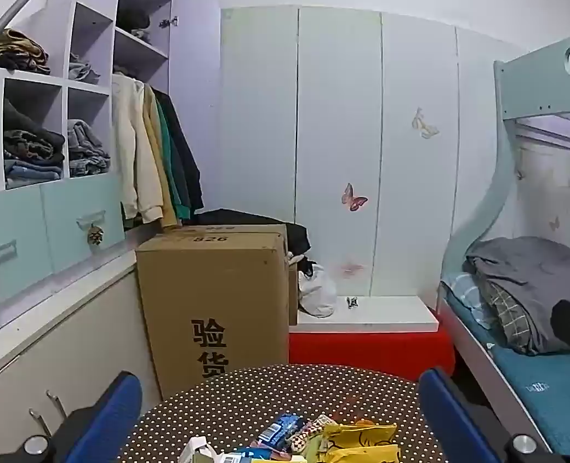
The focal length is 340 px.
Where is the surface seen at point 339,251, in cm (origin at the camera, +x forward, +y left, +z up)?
(164.3, -26.8, -9.7)

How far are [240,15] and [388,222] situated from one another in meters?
1.28

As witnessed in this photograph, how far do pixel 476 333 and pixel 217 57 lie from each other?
5.522 feet

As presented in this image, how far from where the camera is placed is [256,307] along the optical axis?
0.96 m

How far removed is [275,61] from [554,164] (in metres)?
1.59

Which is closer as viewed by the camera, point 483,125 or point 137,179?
point 137,179

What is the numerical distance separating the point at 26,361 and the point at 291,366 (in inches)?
21.30

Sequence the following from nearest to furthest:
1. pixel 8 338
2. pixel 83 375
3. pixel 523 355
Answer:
pixel 8 338
pixel 83 375
pixel 523 355

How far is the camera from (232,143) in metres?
1.56

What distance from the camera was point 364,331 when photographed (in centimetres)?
137.6

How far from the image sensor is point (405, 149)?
1515mm

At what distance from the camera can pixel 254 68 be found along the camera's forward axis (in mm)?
1483

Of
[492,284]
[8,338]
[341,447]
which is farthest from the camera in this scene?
[492,284]

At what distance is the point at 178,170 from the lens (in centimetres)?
118.7

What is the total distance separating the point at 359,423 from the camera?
0.41 meters

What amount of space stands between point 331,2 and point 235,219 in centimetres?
119.5

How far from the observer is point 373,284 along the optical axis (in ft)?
5.45

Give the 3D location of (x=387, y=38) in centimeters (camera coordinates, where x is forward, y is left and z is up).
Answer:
(140.9, -49.9, 96.4)

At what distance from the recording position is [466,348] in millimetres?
1245

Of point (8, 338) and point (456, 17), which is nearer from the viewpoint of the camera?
point (8, 338)

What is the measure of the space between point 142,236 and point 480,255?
1.51 m

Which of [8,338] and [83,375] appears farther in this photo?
[83,375]

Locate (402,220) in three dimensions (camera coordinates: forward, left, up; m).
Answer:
(1.587, -0.572, 0.064)
